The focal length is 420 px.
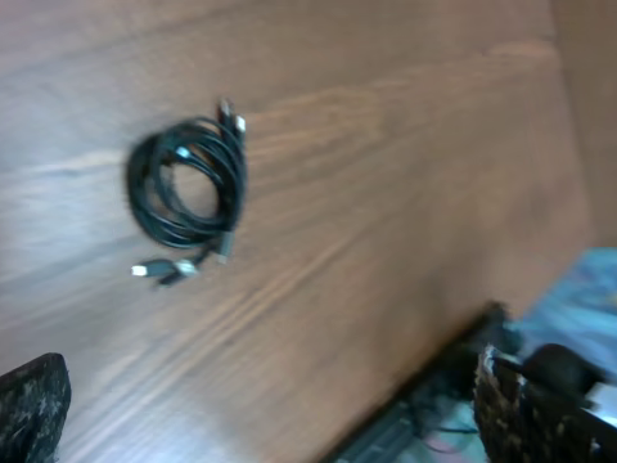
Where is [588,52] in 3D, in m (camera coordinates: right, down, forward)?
(0.517, -0.333, 0.808)

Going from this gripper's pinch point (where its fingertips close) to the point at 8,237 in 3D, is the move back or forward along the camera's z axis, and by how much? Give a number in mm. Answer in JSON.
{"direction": "forward", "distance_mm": 188}

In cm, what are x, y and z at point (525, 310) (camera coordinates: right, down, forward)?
(36.3, 13.4, 72.8)

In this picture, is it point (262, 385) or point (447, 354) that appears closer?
point (262, 385)

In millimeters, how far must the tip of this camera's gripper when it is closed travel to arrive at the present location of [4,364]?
285

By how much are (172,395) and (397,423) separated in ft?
0.906

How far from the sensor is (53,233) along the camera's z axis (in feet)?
0.988

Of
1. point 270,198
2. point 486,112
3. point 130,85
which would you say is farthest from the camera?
point 486,112

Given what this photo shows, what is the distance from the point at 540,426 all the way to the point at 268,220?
0.356m

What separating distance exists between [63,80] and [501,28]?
2.243 ft

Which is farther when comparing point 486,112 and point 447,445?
point 486,112

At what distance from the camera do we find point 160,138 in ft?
1.121

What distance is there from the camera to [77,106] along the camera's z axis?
314mm

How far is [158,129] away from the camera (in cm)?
35.3

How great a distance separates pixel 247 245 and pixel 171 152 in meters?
0.113

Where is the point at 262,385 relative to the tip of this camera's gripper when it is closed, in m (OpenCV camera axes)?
(-0.038, 0.118, 0.315)

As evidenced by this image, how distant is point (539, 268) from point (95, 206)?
728mm

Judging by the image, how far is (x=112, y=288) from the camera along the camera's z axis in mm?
326

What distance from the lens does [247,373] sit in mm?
400

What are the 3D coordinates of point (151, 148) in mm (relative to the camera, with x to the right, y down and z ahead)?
(-135, -71, 348)

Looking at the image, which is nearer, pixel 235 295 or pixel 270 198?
pixel 235 295

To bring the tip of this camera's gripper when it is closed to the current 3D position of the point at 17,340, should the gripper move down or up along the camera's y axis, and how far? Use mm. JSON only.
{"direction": "down", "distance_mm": 45}

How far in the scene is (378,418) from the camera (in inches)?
19.23

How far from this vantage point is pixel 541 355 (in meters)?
0.455

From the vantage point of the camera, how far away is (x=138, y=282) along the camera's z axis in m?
0.339

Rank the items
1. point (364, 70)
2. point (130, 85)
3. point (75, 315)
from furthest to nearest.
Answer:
point (364, 70)
point (130, 85)
point (75, 315)

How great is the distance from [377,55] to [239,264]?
0.318m
